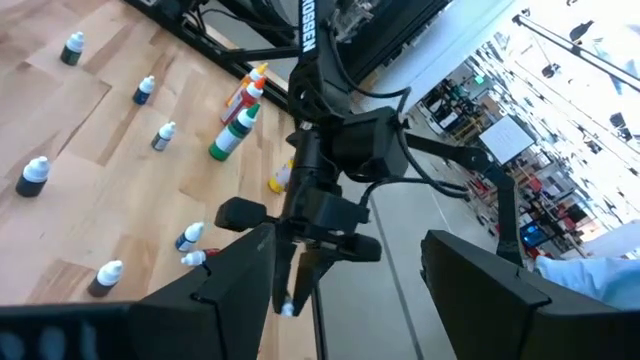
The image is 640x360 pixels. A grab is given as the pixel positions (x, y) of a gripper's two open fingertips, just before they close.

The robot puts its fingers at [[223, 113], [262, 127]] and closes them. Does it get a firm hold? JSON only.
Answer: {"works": true}

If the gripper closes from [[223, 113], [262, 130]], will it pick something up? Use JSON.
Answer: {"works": true}

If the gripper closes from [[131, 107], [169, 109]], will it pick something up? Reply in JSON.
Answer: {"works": false, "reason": "misses"}

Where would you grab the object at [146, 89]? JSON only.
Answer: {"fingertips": [[122, 86], [161, 100]]}

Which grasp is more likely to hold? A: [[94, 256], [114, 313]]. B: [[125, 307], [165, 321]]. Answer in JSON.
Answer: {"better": "A", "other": "misses"}

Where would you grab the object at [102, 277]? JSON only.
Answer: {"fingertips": [[82, 273], [124, 290]]}

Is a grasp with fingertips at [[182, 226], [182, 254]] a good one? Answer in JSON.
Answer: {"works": true}

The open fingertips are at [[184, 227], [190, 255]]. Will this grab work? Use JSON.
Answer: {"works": true}

